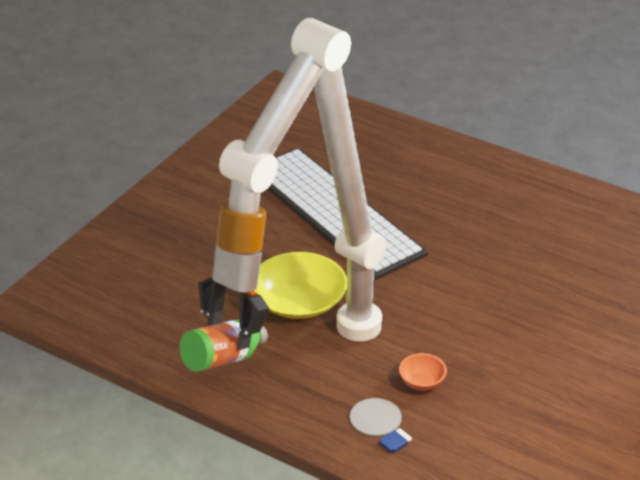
<question>Report the depth value at the bowl @ (422, 371).</question>
<answer>9.0 feet.</answer>
<question>Does the bowl @ (422, 371) measure wider than 0.1 feet across? Yes or no?</question>
<answer>Yes.</answer>
<question>If you measured straight from the bottle @ (216, 345) to the plug @ (395, 440) with a ruler, what would you get?</question>
<answer>1.2 feet.</answer>
